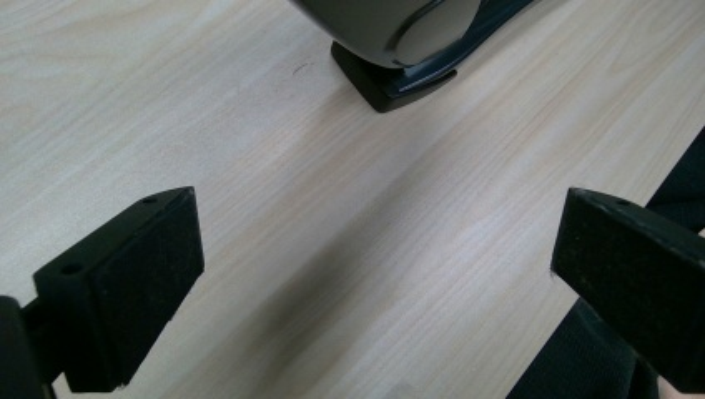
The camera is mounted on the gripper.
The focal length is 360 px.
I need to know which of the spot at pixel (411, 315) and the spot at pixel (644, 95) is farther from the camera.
the spot at pixel (644, 95)
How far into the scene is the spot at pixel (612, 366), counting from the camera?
183mm
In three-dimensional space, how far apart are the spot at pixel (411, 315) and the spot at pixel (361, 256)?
34mm
